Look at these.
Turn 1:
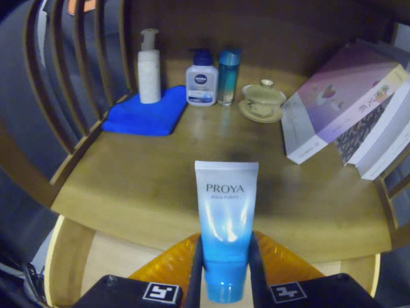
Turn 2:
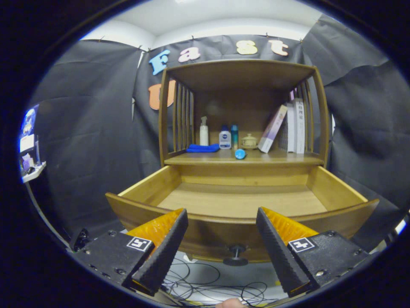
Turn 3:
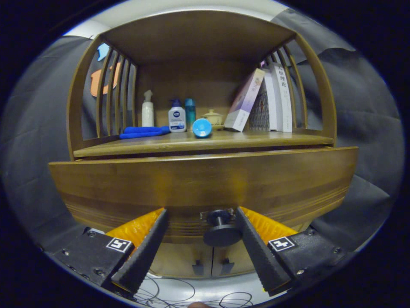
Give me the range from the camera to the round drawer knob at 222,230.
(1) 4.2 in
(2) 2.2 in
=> (1)
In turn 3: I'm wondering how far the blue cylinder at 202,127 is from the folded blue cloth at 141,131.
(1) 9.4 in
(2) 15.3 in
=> (1)
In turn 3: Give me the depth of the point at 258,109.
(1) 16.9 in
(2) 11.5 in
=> (1)
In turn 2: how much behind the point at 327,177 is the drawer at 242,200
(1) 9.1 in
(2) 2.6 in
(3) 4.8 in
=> (3)
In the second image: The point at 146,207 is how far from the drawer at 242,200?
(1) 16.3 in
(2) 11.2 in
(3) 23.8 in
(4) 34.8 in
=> (2)
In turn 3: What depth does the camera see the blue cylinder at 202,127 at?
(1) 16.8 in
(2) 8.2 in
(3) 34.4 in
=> (2)
